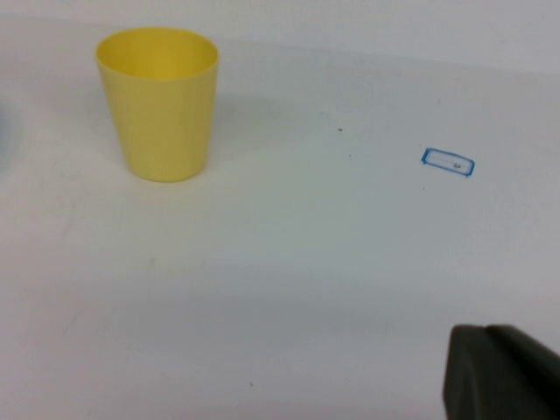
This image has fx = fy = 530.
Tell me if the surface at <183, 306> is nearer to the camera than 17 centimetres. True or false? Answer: False.
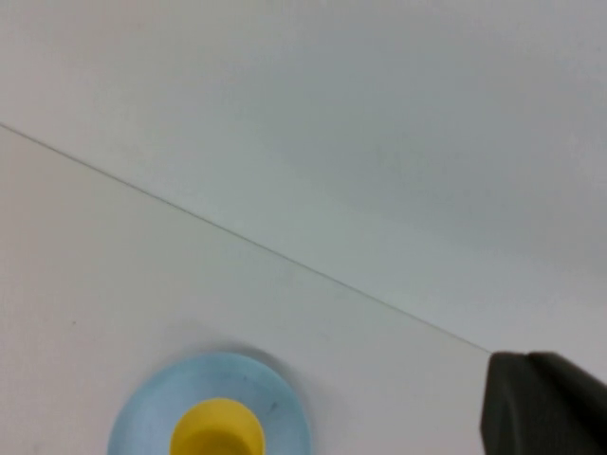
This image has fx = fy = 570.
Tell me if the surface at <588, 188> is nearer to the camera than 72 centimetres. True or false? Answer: True.
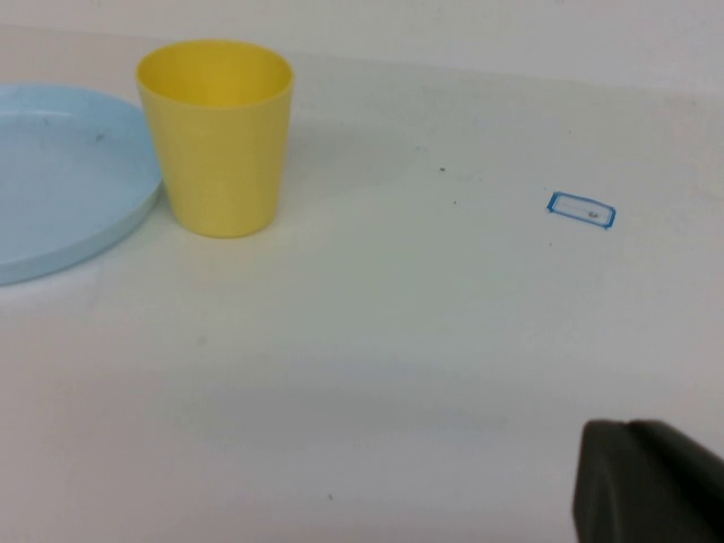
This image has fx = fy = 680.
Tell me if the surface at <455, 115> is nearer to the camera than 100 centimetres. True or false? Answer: True.
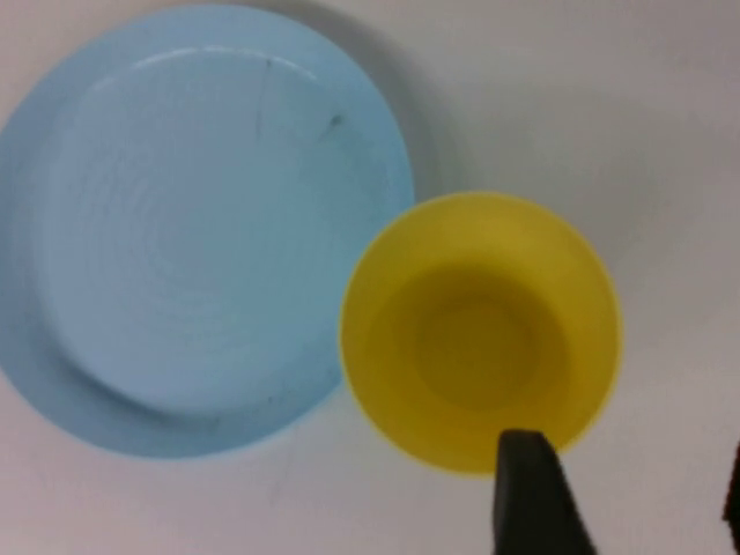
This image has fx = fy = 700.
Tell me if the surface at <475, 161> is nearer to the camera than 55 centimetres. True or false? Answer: True.
